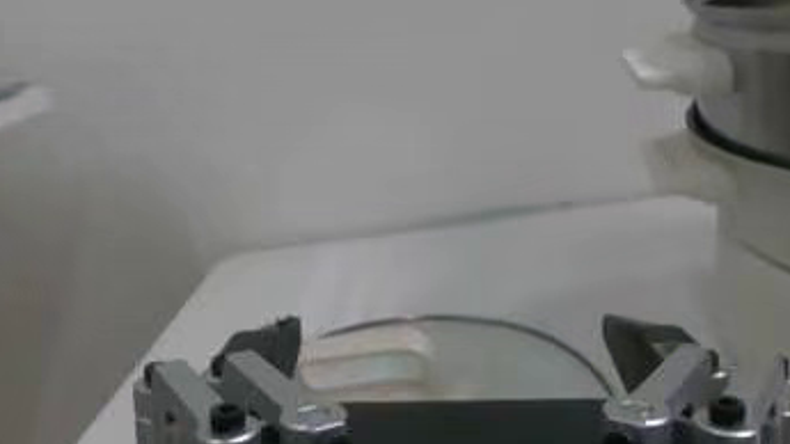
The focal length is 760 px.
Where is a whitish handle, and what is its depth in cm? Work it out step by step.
Position in the image: (678, 65)
Endpoints: (626, 64), (731, 64)
Size in pixels = 731 - 626 = 105 px
Actual size ~ 5.5 cm
Distance = focal length * actual size / size in pixels = 760 * 5.5 / 105 = 39.8 cm
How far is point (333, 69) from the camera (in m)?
0.732
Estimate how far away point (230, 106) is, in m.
0.750
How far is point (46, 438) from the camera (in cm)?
87.9
